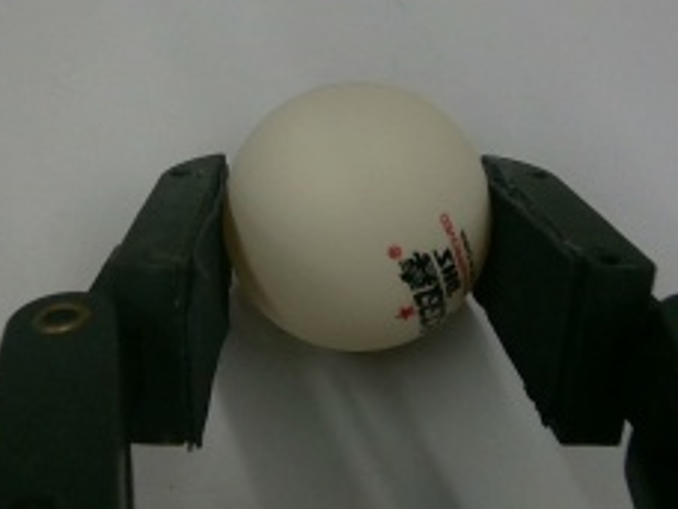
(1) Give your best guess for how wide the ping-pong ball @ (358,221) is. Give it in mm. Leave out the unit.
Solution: 34
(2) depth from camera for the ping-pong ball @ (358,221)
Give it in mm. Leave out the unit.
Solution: 75
